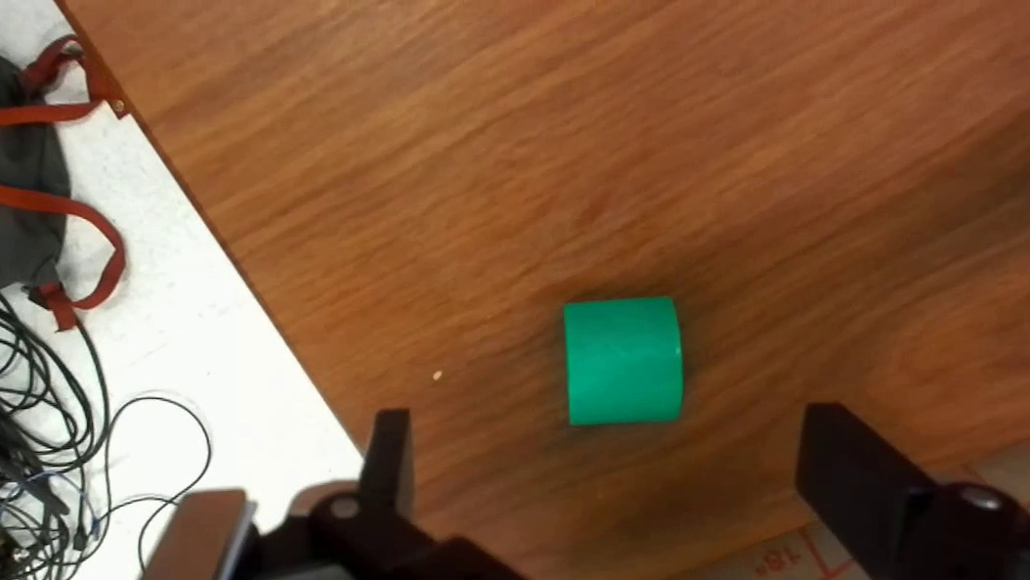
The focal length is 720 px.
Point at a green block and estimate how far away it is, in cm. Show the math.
Pixel: (624, 348)
Opposite edges: (621, 299), (627, 422)
Size in pixels = √((627 - 621)² + (422 - 299)²) = 123 px
Physical size ≈ 3.2 cm
Distance from the camera = focal length × physical size / size in pixels = 720 × 3.2 / 123 = 18.7 cm
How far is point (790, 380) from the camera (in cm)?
20.3
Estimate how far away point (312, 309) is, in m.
0.206
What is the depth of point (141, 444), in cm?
107.5
